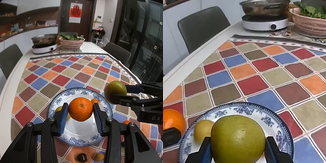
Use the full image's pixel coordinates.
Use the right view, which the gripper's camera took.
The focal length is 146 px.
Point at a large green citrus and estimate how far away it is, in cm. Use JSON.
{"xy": [237, 142], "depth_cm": 10.2}
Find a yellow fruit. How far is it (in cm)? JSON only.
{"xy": [202, 129], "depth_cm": 25.4}
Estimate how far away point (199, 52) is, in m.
0.59
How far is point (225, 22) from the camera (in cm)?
88.9
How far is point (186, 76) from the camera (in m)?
0.47
